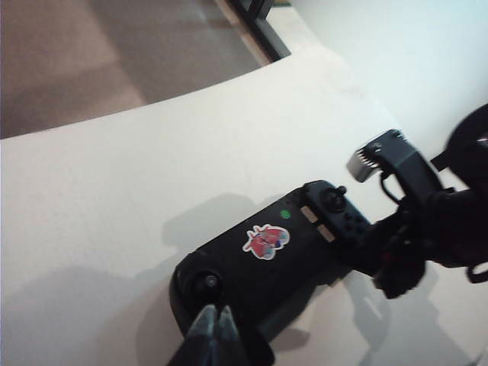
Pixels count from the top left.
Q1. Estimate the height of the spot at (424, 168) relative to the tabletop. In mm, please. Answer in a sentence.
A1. Measured up from the tabletop, the spot at (424, 168) is at 127 mm.

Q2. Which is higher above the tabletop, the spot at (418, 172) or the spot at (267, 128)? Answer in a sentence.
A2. The one that's higher is the spot at (418, 172).

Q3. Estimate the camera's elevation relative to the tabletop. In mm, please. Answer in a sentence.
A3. The lens's height over the tabletop is 306 mm.

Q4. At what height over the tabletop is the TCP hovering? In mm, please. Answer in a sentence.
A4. The fingertips are 210 mm off the tabletop.

